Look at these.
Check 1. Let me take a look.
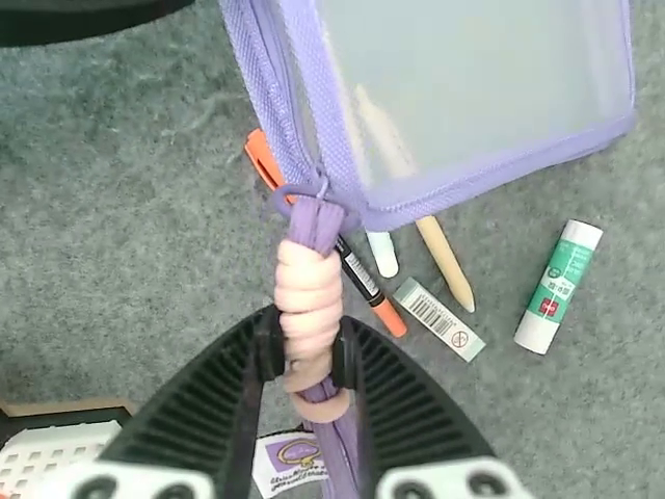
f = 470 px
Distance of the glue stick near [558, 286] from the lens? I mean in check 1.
about 278 mm
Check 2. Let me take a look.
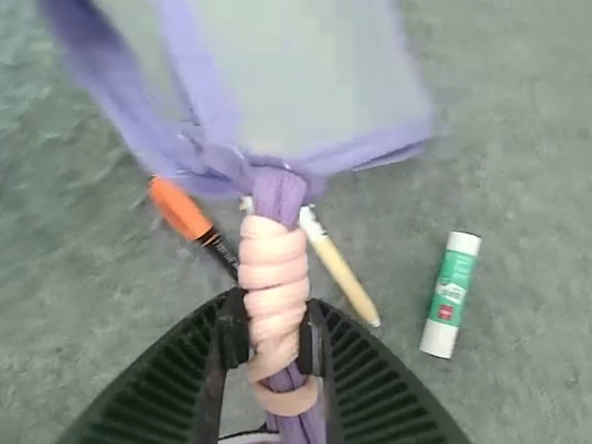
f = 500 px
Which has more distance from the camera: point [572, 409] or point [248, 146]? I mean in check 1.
point [572, 409]
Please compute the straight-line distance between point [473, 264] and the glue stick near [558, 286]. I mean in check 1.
about 51 mm
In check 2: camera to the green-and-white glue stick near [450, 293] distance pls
about 319 mm
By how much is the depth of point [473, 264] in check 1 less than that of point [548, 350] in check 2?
75 mm
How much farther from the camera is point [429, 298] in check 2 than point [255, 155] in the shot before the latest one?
91 mm
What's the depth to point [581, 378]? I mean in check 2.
about 365 mm
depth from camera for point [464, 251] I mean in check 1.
about 280 mm
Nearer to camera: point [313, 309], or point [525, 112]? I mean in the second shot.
point [313, 309]
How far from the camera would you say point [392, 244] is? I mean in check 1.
about 266 mm
